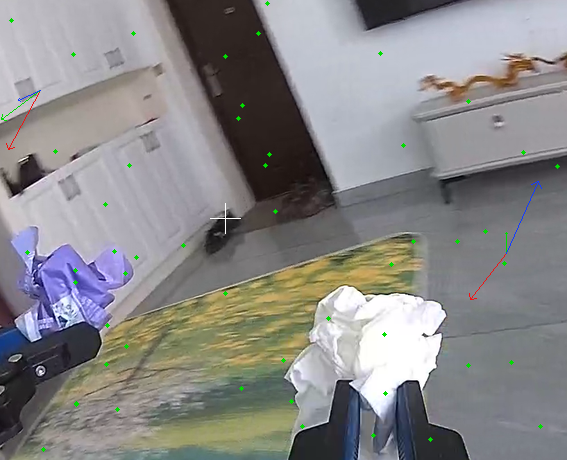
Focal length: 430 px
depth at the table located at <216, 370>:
0.44 meters.
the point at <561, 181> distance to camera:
1.44 meters.
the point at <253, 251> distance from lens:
2.33 meters.
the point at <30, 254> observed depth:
0.20 meters.
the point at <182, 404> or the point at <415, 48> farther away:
The point at <415, 48>.
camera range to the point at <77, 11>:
2.38 meters.
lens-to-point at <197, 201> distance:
3.04 meters.
